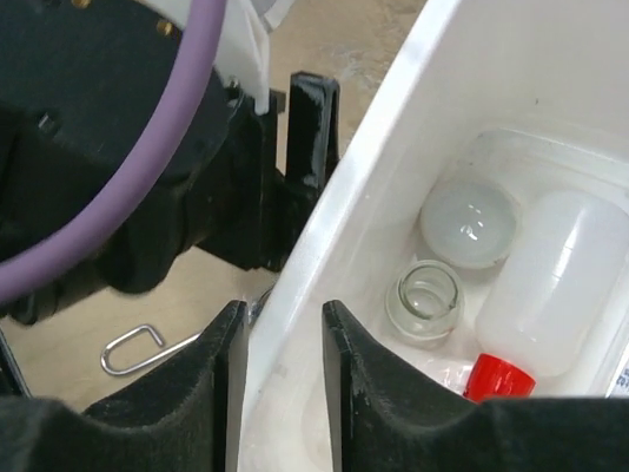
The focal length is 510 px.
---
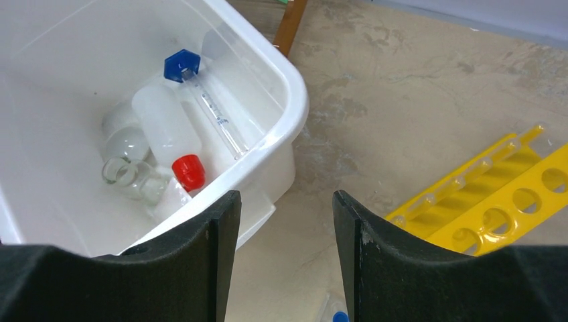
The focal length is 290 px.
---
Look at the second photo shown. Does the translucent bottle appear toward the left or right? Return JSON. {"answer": "left"}
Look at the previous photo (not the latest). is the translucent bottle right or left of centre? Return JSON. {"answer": "right"}
